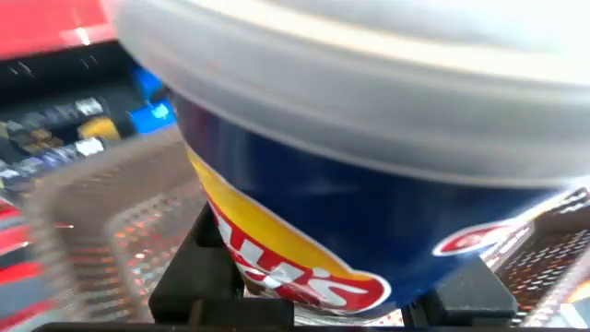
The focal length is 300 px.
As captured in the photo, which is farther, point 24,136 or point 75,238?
point 24,136

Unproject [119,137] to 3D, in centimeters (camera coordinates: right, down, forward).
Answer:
(-32.2, -5.1, 55.6)

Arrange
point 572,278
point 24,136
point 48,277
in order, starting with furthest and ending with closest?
point 24,136
point 572,278
point 48,277

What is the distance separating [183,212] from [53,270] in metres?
0.119

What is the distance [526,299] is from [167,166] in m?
0.394

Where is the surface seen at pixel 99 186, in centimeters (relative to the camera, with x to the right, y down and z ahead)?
(-16.1, 1.8, 24.9)

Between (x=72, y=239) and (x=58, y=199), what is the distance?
3.7cm

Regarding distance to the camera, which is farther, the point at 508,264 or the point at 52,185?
the point at 508,264

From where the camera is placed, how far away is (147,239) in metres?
0.305

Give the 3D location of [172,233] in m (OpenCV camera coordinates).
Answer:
(-0.125, 0.071, 0.312)

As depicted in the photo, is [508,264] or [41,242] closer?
[41,242]

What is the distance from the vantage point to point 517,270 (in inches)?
14.50

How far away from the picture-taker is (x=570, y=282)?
316mm

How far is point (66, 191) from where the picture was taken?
0.776 ft

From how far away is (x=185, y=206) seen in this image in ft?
1.047

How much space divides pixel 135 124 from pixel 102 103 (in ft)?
0.285

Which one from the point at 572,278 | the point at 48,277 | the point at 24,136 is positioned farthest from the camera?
the point at 24,136

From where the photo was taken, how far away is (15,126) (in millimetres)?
507

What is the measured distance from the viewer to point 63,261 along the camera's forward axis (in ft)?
0.745

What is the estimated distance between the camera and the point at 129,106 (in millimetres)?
585

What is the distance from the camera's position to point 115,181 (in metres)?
0.253

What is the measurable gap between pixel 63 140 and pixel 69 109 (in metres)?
0.061

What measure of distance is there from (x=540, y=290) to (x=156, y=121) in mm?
601
